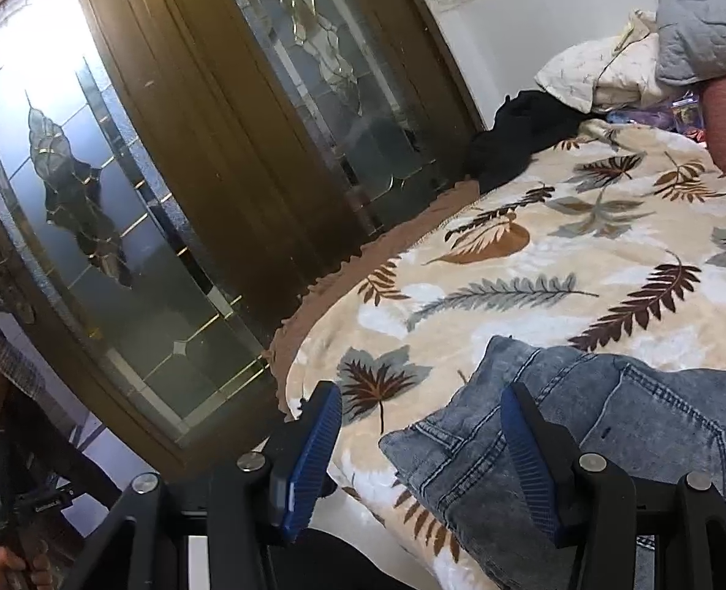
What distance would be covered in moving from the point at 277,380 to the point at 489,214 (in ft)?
1.64

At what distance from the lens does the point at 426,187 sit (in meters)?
1.24

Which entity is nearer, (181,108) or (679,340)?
(679,340)

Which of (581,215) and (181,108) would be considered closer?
(581,215)

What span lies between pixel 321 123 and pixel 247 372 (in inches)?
31.75

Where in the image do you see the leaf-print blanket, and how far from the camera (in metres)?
[565,281], 0.408 metres

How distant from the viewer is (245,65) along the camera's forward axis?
35.37 inches

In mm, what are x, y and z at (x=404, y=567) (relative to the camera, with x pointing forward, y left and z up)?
(621, -64, -559)

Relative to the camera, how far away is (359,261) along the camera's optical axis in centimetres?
72.1

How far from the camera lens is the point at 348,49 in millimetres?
1006

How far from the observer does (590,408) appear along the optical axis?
0.22 metres

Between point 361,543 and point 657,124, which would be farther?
point 361,543

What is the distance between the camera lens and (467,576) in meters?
0.23

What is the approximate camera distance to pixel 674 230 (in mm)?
366

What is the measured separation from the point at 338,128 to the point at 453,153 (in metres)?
0.43

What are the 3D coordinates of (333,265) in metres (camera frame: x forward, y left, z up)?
(1.179, 0.093, 0.091)

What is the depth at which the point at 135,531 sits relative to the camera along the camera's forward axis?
0.06m

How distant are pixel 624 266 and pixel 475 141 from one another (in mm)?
552

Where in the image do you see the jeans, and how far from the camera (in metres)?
(626, 446), 0.191 metres
